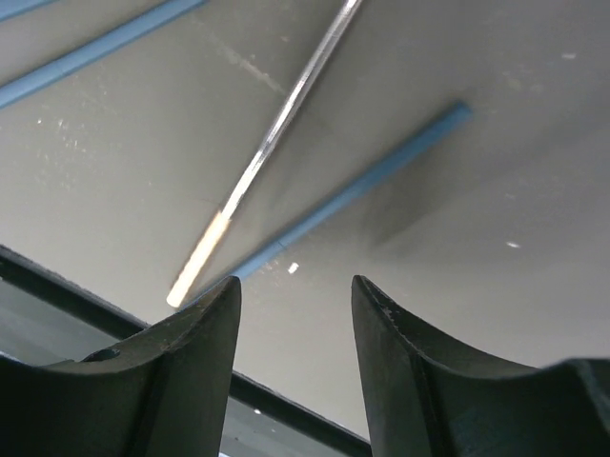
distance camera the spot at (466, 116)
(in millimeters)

110 millimeters

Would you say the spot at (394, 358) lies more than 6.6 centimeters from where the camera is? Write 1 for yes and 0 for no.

1

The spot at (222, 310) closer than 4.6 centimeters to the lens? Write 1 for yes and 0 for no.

0

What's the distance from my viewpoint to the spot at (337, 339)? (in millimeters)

204 millimeters

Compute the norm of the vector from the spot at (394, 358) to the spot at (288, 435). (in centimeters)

27.4 centimeters

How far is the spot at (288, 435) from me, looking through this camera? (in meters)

0.314 meters

